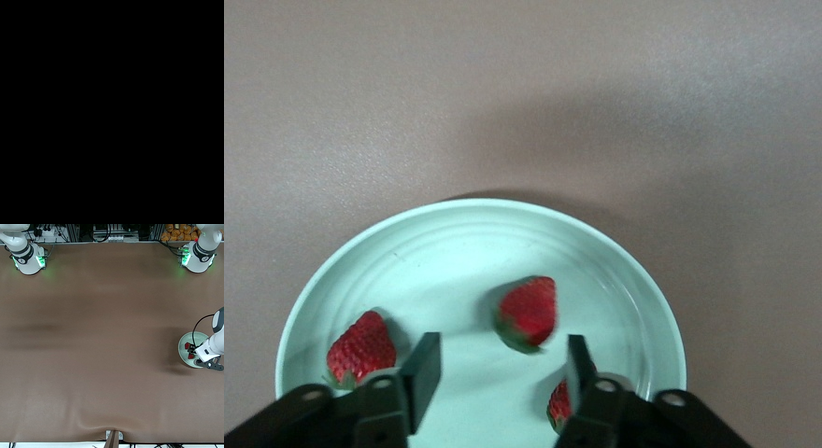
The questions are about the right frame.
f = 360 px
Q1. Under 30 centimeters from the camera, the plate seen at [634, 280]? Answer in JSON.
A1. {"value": true}

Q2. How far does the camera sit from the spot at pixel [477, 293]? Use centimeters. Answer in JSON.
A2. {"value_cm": 19.0}

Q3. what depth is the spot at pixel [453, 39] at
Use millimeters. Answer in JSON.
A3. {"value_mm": 168}

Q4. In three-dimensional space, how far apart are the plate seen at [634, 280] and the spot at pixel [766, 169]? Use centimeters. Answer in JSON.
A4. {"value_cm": 9.3}

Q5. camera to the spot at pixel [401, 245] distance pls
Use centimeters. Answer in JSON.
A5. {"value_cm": 17.8}

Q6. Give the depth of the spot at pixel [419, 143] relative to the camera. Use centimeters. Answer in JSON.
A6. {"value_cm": 17.7}

